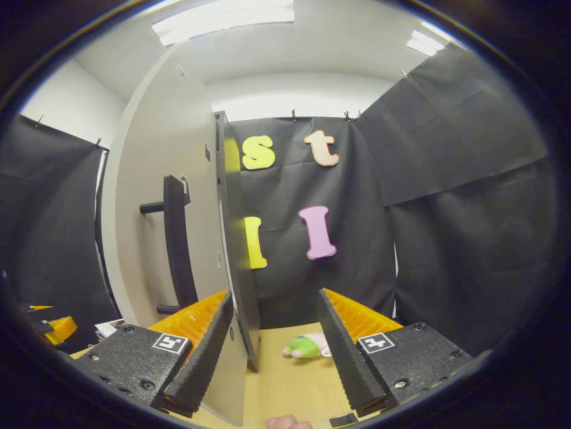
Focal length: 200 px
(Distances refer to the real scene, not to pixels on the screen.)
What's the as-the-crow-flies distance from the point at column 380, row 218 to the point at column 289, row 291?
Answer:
distance from the point at column 380, row 218 to the point at column 289, row 291 is roughly 667mm
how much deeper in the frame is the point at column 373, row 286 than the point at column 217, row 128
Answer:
The camera's distance to the point at column 373, row 286 is greater than its distance to the point at column 217, row 128 by 455mm.
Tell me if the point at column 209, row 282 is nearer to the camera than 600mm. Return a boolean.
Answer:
True
